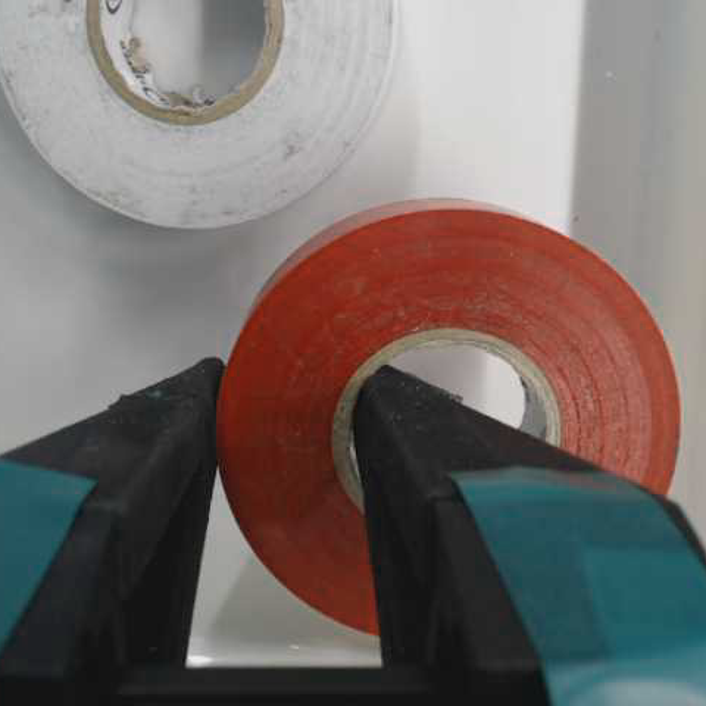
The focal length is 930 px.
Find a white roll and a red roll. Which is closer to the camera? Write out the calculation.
White roll: at (174, 161), depth ≈ 17.8 cm
Red roll: at (412, 272), depth ≈ 12.3 cm
Comparison: 12.3 < 17.8
Closer: red roll
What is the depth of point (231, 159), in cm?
17.7
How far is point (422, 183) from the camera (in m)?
0.19
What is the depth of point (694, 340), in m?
0.17
